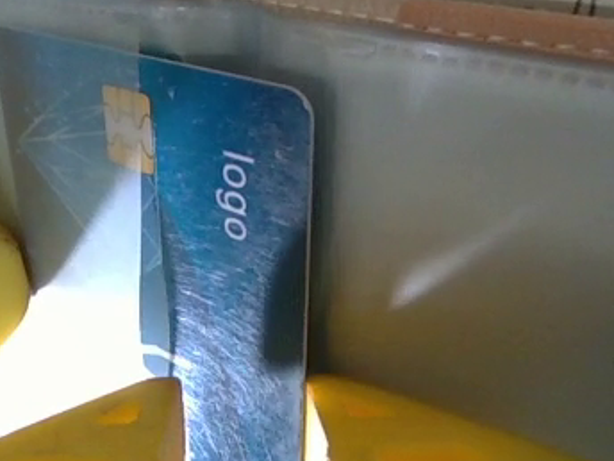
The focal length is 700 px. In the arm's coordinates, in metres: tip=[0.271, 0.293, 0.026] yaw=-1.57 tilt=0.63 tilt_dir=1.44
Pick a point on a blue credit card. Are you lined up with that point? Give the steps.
Blue credit card: at (193, 199)
Spot straight below the gripper: (276, 375)
Error right in the picture ≈ -0.014 m
Error up in the picture ≈ 0.024 m
Picture right, in the arm's axes = (cos(yaw), sin(yaw)) = (cos(-1.57), sin(-1.57)) = (0.001, -1.000)
Picture up, in the arm's axes = (-sin(yaw), cos(yaw)) = (1.000, 0.001)
Move = error right * picture right + error up * picture up = -0.014 * (0.001, -1.000) + 0.024 * (1.000, 0.001) = (0.024, 0.014) m
New position = tip + move = (0.271, 0.293) + (0.024, 0.014) = (0.295, 0.307) m
Distance to move = sqrt(0.024^2 + 0.014^2) = 0.028 m
Lined up (within 0.02 m)? 0.028 >= 0.02, so no
